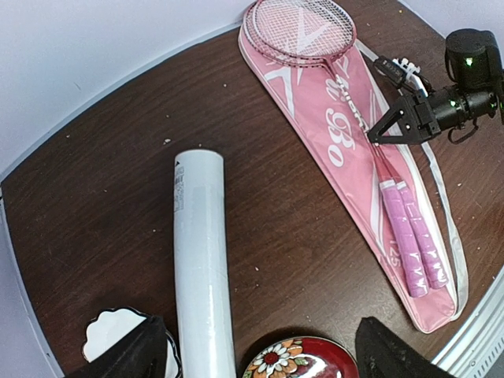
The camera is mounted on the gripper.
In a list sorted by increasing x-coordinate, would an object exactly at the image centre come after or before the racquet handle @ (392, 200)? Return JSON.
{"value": "before"}
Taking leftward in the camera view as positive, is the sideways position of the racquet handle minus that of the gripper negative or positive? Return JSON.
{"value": "negative"}
